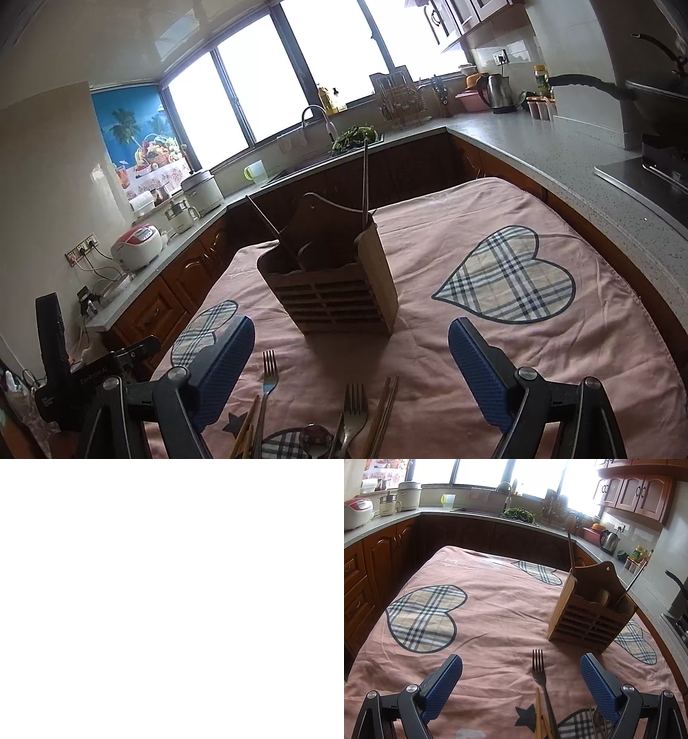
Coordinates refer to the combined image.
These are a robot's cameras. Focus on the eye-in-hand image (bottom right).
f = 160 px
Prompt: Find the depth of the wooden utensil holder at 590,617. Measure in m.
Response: Estimated at 0.281 metres.

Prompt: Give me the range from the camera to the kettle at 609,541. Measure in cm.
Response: Somewhere near 133.0 centimetres.

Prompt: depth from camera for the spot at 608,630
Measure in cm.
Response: Roughly 29.0 centimetres from the viewpoint.

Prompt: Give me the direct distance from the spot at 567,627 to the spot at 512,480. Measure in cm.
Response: Roughly 194.5 centimetres in a straight line.

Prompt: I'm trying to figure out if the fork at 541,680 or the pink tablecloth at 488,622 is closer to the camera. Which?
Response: The fork is closer to the camera.

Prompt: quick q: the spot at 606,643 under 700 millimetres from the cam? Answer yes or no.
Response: yes

